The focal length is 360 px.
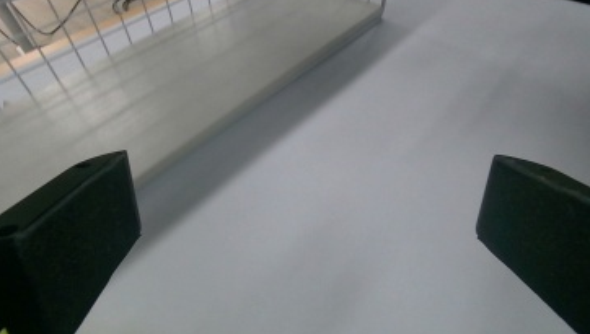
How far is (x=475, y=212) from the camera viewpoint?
23.1cm

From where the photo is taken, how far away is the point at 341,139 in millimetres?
276

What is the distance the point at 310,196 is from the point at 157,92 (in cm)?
16.0

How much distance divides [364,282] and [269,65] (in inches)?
8.03

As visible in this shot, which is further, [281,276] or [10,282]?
[281,276]

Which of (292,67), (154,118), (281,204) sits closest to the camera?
(281,204)

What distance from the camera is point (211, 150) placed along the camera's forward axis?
0.268m

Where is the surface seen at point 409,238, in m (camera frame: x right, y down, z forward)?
(0.070, 0.044, 0.219)

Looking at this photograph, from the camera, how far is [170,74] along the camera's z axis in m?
0.312

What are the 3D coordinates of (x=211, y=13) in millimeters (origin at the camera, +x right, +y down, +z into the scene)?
(-92, -167, 385)

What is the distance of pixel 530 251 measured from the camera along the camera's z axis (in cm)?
7.8

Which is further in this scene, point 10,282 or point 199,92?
point 199,92

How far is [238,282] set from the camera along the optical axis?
0.655 ft

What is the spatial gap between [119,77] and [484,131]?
0.309m

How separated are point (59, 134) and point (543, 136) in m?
0.371

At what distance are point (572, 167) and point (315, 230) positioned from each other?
0.632ft

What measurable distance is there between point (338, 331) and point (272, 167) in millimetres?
120

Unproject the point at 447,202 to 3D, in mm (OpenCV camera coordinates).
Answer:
(101, 24, 236)

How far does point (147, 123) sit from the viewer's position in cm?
26.9

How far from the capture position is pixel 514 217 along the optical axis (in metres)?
0.082

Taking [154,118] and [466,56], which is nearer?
[154,118]

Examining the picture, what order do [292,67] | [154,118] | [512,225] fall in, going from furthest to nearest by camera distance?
[292,67], [154,118], [512,225]

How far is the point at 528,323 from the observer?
186 mm
